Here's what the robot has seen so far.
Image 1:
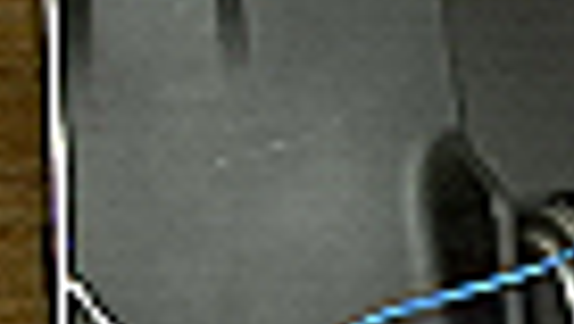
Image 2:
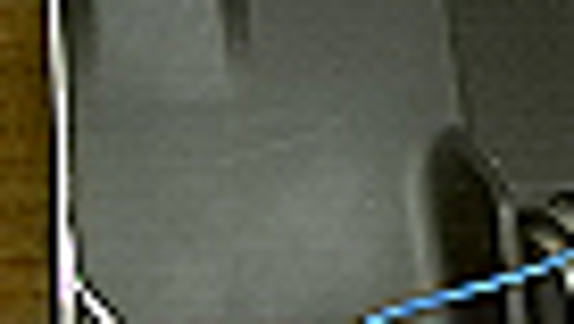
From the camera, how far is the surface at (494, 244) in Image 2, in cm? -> About 39.2 centimeters from the camera.
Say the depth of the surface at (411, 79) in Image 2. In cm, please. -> Around 45.5 centimeters.
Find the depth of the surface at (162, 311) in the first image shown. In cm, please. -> It's roughly 41.0 centimeters from the lens.
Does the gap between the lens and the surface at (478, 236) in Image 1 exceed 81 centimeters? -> no
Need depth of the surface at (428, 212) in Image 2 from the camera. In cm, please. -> That's 43.2 centimeters.
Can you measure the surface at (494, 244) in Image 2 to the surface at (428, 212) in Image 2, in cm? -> They're about 5.2 centimeters apart.
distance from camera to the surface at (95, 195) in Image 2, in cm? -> About 42.2 centimeters from the camera.
